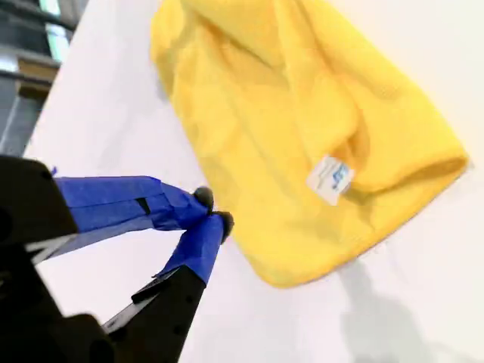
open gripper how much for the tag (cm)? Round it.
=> 3 centimeters.
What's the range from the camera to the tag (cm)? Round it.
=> 25 centimeters.
